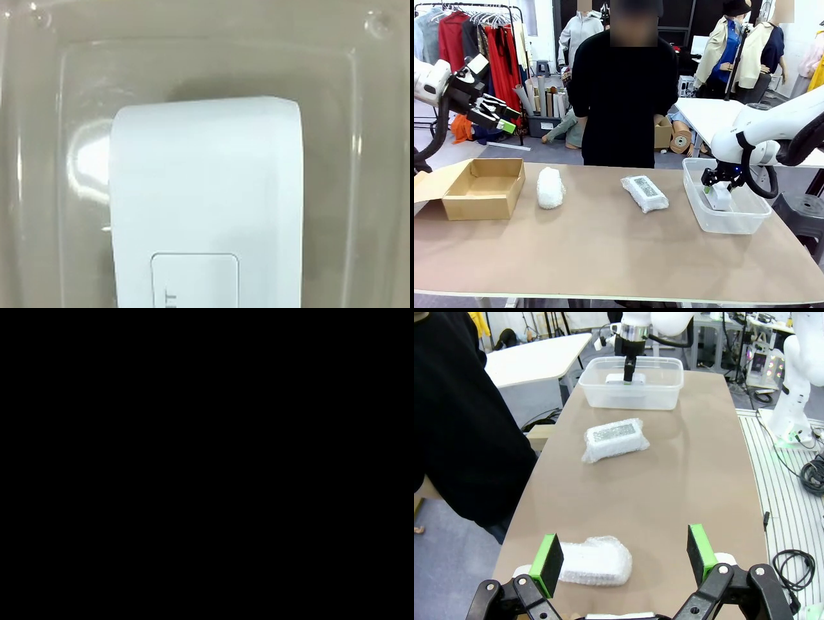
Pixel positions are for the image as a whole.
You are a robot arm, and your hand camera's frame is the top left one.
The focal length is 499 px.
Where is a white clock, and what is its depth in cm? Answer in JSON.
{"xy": [209, 213], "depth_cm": 11.7}
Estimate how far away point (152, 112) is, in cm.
12.2
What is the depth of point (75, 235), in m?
0.20
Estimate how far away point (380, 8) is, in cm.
17.1
